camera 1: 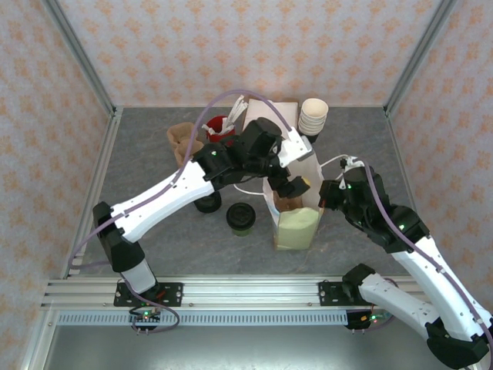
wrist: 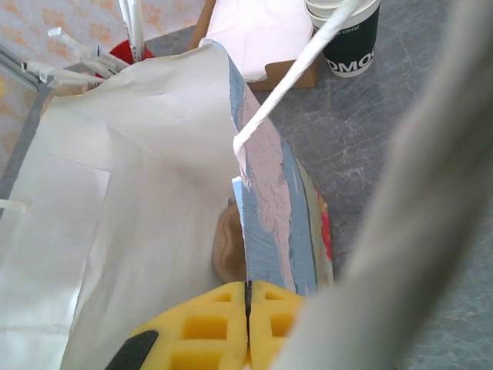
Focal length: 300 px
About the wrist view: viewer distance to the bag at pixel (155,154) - 0.257 m
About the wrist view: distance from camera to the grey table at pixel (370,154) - 0.372 m
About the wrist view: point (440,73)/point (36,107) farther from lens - point (36,107)
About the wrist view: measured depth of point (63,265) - 0.202 m
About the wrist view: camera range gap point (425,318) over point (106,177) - 0.061 m
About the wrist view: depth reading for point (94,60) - 0.355 m
